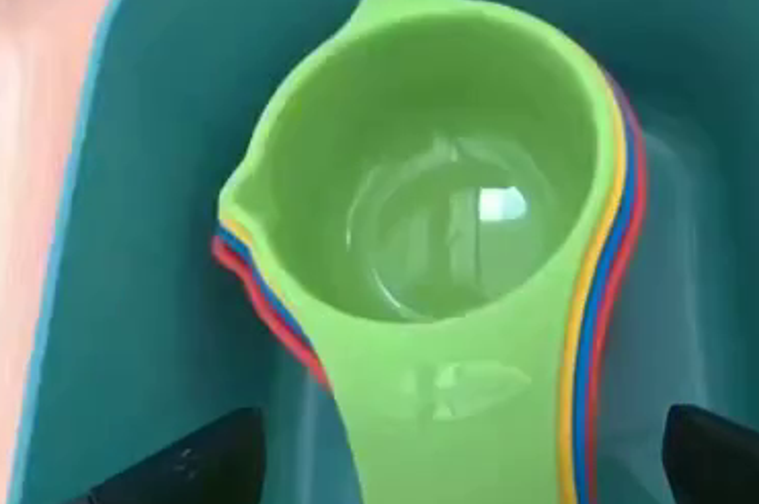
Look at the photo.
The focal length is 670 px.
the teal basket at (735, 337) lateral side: right
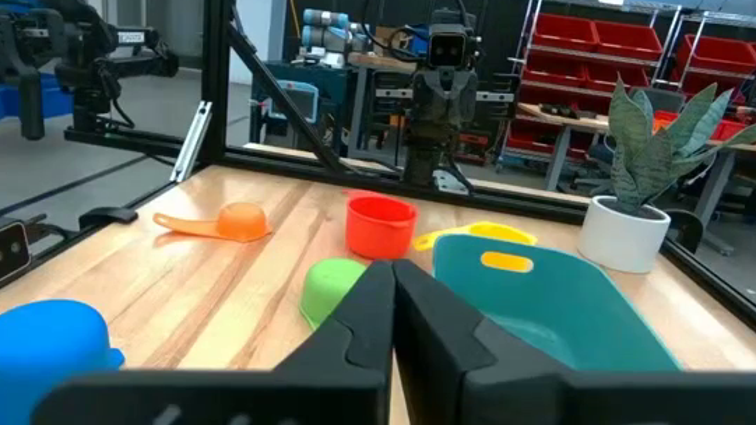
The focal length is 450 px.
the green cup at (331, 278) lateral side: left
